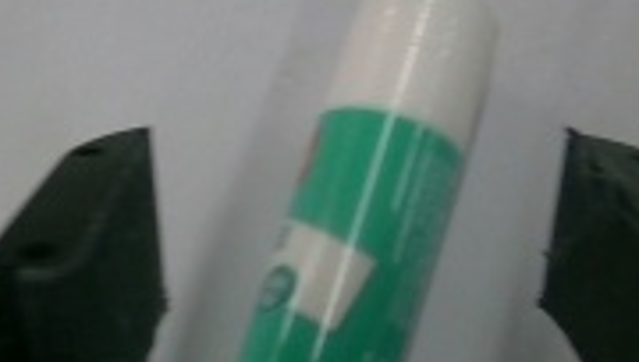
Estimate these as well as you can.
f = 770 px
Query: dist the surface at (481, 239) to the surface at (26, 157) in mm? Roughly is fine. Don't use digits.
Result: Eighty-five millimetres.
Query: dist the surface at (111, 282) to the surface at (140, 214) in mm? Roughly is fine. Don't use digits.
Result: Fourteen millimetres.
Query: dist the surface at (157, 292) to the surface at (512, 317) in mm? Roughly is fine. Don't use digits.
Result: Sixty-seven millimetres.
